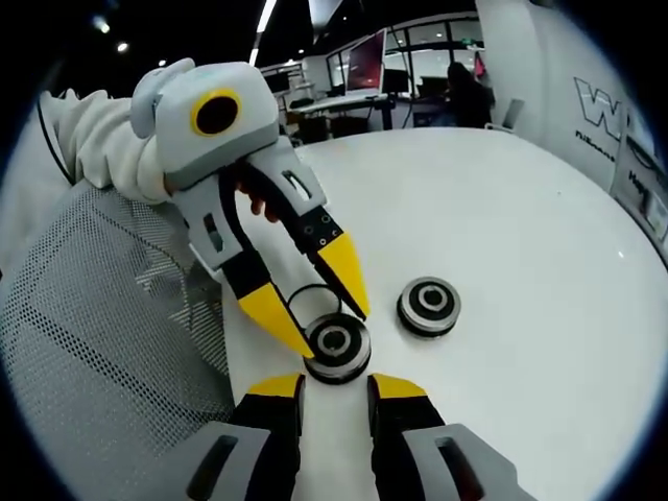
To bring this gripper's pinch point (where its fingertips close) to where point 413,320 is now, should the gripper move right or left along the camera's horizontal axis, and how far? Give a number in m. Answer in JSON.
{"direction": "right", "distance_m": 0.043}

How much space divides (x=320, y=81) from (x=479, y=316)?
431.6 centimetres

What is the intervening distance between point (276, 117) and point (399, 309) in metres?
0.15

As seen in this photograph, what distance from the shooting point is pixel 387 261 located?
189 mm

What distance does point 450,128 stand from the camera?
0.58 metres

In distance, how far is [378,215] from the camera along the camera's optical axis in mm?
239

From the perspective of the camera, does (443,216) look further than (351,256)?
Yes

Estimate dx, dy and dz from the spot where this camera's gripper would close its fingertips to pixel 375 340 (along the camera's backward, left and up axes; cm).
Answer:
(-1.5, -2.2, 1.1)

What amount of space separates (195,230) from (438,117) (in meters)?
2.07

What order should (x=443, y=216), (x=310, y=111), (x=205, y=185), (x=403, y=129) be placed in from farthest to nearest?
(x=403, y=129) → (x=310, y=111) → (x=443, y=216) → (x=205, y=185)

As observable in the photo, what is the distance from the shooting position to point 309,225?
122 mm

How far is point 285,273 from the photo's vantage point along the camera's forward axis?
195mm

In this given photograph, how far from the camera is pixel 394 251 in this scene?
0.646 feet

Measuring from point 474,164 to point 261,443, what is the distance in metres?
0.48

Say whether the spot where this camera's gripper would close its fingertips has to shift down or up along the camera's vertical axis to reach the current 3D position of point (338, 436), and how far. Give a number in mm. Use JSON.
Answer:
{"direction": "down", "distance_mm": 37}

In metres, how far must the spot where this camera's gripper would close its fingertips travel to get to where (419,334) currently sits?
0.05

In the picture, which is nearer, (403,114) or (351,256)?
(351,256)

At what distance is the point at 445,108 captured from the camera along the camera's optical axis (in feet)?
4.54

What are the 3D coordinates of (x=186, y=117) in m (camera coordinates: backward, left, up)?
(-0.071, 0.074, 0.072)

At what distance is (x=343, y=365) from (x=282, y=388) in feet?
0.13

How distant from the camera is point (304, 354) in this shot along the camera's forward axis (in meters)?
0.11

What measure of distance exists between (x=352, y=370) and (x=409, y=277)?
0.306ft

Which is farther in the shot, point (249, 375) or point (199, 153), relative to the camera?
point (249, 375)

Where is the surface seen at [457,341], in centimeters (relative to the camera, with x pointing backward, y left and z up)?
(-12.9, -8.2, -5.2)

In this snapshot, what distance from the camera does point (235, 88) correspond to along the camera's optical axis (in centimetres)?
7.5

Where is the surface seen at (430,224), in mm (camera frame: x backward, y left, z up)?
(-217, -99, 43)

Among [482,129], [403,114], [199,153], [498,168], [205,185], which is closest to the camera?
[199,153]
